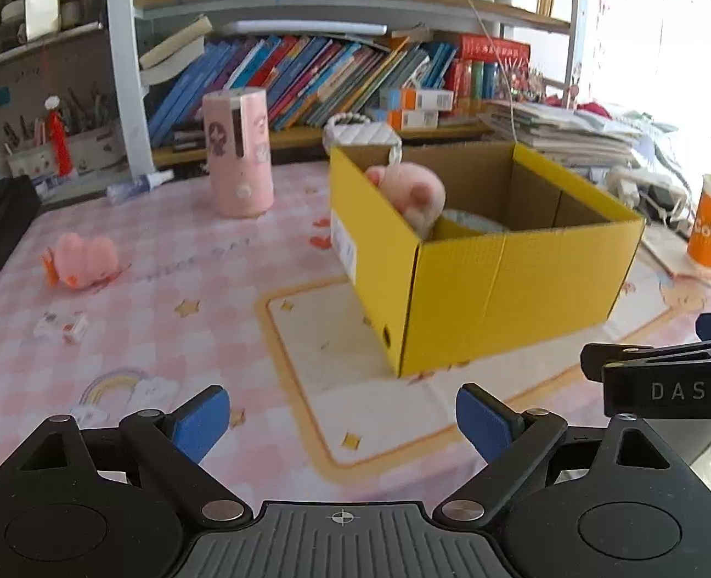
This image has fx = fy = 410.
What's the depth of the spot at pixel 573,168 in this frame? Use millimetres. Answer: 688
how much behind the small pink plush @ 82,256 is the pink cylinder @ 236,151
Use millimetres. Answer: 97
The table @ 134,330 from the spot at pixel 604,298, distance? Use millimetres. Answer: 444
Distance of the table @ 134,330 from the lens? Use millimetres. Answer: 341
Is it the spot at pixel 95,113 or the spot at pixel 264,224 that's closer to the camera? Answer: spot at pixel 264,224
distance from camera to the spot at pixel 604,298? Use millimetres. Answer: 342
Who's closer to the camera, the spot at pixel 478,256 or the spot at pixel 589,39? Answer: spot at pixel 478,256
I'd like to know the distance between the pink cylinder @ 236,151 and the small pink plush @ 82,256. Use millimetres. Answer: 220
